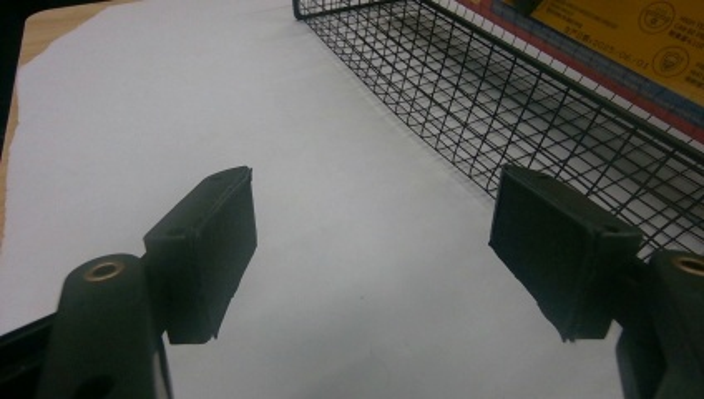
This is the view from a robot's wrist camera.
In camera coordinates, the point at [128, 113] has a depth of 0.238 meters.
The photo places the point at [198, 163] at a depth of 0.206 meters.
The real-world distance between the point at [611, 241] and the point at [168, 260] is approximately 0.086 meters.
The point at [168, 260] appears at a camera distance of 0.069 meters.
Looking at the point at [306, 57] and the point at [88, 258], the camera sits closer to the point at [88, 258].
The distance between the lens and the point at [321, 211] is 0.184 meters.
